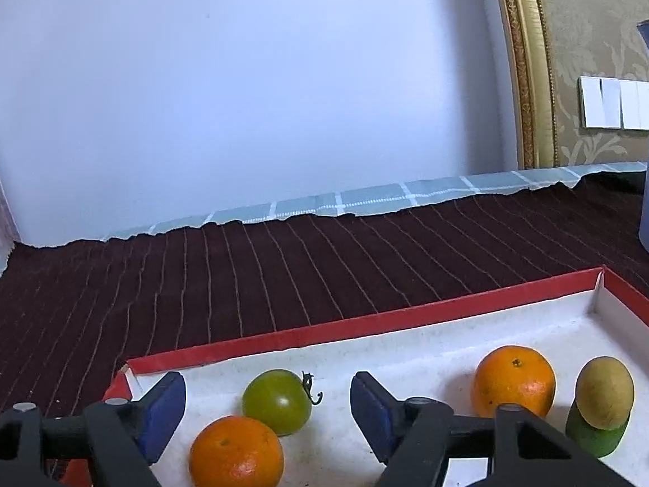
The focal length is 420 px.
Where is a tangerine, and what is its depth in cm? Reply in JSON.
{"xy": [237, 454], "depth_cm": 16.7}
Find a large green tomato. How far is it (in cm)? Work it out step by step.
Position in the image: (277, 398)
Opposite edges: (253, 380), (310, 415)
Apparent span = √((310 − 253)² + (415 − 380)²) = 67 px
Actual span ≈ 3.4 cm
Depth = focal length × actual span / apparent span = 420 × 3.4 / 67 = 21.3 cm
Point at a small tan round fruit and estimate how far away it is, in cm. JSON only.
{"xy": [604, 388], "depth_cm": 12.2}
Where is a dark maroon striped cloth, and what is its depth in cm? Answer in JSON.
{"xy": [47, 335], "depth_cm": 35.7}
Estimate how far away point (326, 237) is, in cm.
42.3
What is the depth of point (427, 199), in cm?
48.5
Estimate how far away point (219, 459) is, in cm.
16.7
